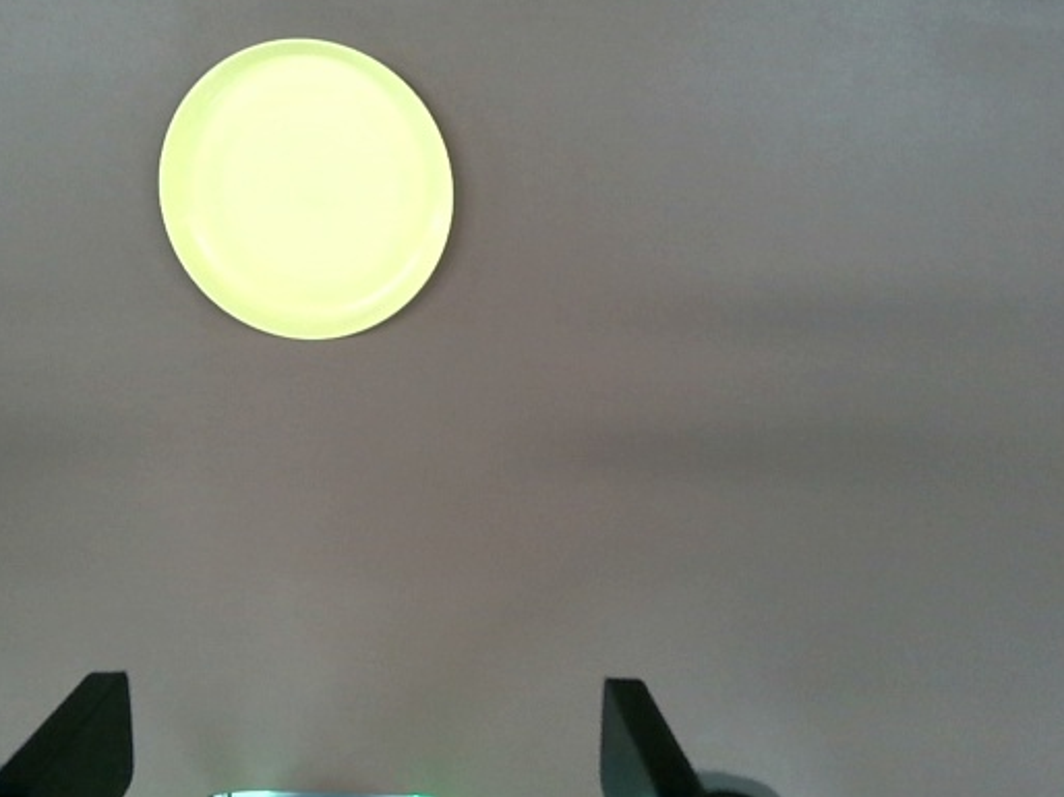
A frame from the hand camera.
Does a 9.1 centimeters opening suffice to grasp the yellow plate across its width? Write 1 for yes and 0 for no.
0
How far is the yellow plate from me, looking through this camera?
About 51.1 centimeters.
